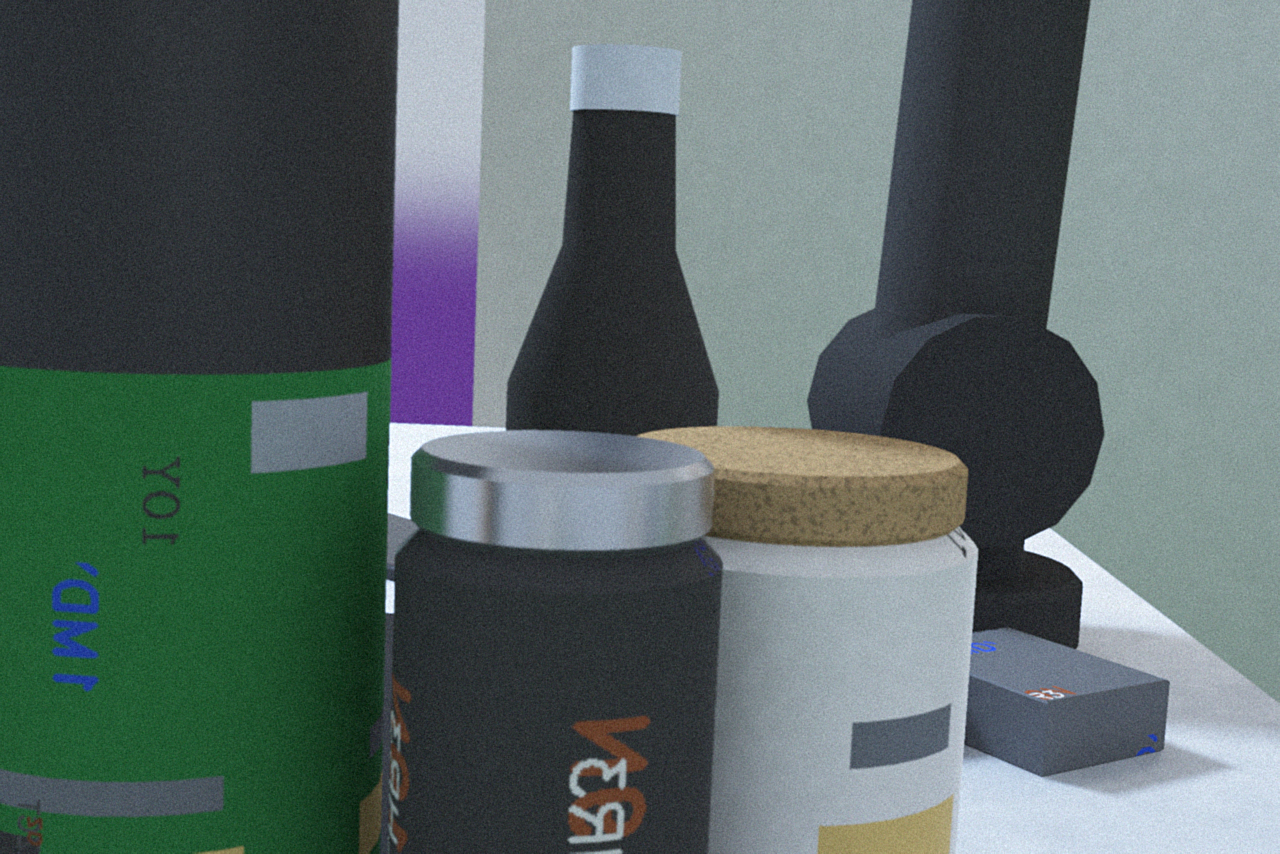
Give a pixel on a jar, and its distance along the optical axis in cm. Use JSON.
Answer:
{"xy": [837, 641], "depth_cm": 32.4}

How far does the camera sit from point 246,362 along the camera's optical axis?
11.12 inches

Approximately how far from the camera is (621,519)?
0.27 metres

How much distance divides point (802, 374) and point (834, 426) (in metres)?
3.81

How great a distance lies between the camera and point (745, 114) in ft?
15.25

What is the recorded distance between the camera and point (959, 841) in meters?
0.49

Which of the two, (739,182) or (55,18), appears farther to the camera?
(739,182)

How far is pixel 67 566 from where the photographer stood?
280 millimetres

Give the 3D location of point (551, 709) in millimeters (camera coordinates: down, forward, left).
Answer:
(48, 272, 15)

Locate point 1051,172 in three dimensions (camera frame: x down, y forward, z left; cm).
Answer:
(-10.9, 68.1, -17.7)

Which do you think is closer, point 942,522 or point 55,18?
point 55,18

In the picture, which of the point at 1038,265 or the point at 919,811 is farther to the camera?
the point at 1038,265

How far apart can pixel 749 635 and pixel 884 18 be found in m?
4.10

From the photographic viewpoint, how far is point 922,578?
330 millimetres

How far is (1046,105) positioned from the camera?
67.3 cm

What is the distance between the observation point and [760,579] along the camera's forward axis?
32.3cm

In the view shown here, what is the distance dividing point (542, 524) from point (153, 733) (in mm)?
82

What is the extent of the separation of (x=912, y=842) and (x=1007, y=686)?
0.23 metres
